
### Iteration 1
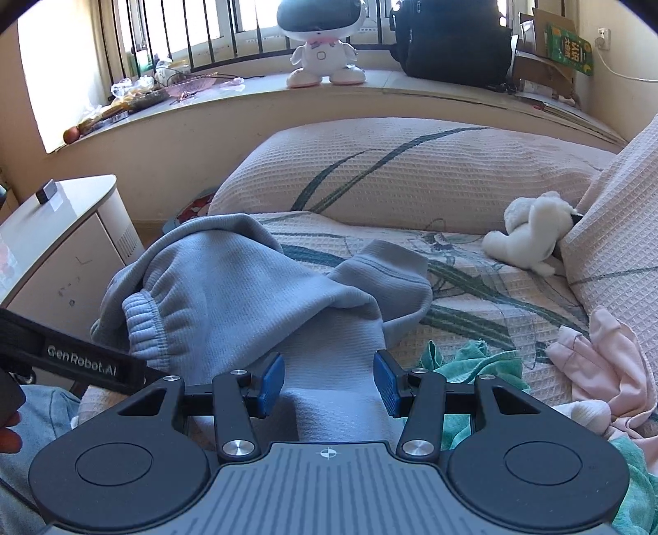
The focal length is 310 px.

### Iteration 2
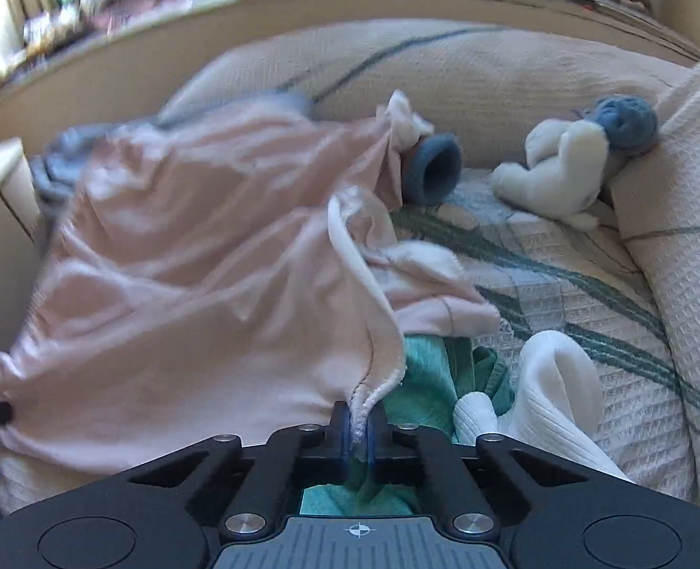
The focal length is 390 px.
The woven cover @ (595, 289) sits 0.24 m from the camera.
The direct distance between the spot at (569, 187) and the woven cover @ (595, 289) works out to 0.08 m.
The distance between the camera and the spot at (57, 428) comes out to 0.17 m.

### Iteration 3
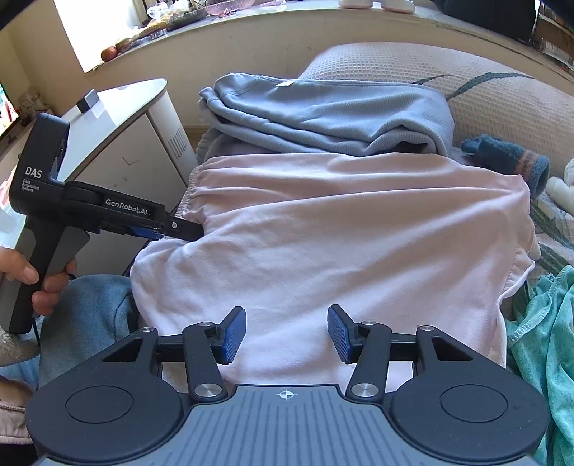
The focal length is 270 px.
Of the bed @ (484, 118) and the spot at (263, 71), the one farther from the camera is the spot at (263, 71).
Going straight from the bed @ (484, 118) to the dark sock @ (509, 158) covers 0.11 m.
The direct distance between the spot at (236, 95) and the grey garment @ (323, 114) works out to 0.12 m.
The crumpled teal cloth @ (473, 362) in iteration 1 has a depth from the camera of 0.21 m.
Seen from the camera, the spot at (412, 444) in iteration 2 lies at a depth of 0.09 m.
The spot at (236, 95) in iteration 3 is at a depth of 0.31 m.
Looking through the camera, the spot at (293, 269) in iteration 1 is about 0.24 m away.
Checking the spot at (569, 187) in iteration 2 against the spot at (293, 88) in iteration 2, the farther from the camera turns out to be the spot at (293, 88) in iteration 2.
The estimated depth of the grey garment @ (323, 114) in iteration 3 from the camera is 0.28 m.
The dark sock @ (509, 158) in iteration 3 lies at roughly 0.21 m from the camera.
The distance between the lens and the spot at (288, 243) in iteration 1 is 0.37 m.
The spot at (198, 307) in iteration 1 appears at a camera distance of 0.20 m.
